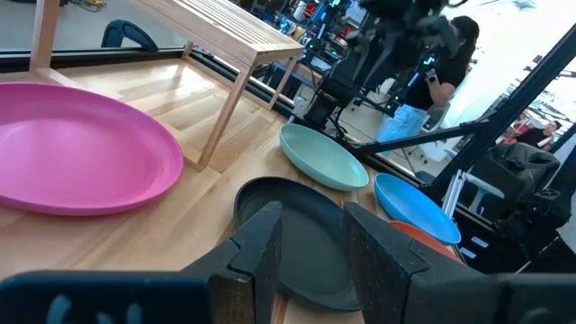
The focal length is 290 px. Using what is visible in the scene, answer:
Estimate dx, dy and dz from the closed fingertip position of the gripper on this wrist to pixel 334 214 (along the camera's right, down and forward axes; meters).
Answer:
(0.054, 0.054, 0.314)

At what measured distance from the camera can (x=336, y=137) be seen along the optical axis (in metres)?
0.759

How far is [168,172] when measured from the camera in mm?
320

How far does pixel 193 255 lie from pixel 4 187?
156mm

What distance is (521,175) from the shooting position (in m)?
1.676

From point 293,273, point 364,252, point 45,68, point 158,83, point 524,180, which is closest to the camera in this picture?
point 364,252

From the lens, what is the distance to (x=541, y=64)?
0.591 m

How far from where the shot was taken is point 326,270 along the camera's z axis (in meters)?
0.333

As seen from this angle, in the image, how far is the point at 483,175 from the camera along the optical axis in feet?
6.044

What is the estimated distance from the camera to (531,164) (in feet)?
5.612

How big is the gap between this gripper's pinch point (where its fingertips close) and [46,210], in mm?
218

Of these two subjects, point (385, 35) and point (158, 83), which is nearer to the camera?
point (385, 35)

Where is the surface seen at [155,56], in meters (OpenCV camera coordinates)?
(-0.287, -0.231, 0.616)

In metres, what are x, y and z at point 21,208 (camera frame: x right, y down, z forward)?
(-0.210, 0.034, 0.225)

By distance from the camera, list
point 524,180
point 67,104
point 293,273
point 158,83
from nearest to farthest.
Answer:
point 293,273 < point 67,104 < point 158,83 < point 524,180

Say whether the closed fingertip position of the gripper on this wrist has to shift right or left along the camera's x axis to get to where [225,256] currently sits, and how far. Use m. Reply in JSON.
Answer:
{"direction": "left", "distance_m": 0.024}

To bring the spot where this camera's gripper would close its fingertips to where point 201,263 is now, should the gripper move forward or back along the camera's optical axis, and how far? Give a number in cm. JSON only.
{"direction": "back", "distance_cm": 4.7}

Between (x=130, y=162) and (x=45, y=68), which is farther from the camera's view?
(x=45, y=68)

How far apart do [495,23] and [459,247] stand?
11.810 feet

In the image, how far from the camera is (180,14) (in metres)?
0.307

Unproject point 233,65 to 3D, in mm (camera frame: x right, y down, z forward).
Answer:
(-62, -109, 318)

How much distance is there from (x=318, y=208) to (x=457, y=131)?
1.484 ft

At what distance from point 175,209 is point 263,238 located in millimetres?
259

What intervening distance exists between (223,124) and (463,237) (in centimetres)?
72.5

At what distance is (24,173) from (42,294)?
288mm

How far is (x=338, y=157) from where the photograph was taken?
64.1 cm

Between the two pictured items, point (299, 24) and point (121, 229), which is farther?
point (299, 24)
